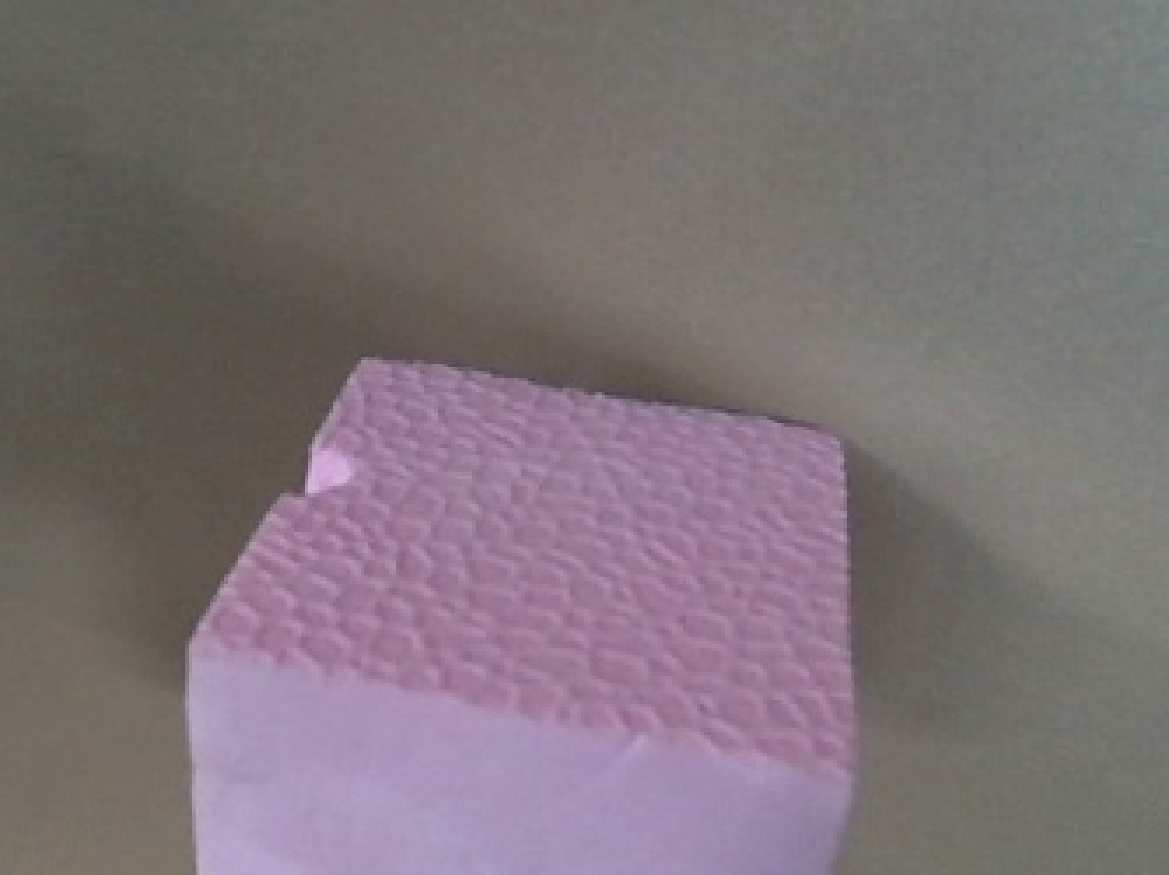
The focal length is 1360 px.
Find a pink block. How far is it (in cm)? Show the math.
Pixel: (530, 754)
Opposite edges: (188, 687), (845, 828)
Size in pixels = sqrt((845 - 188)**2 + (828 - 687)**2) = 672 px
True size ~ 5.7 cm
Depth = focal length * true size / size in pixels = 1360 * 5.7 / 672 = 11.5 cm
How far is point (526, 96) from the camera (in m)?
0.148
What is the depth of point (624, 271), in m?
0.156
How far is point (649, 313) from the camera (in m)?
0.157
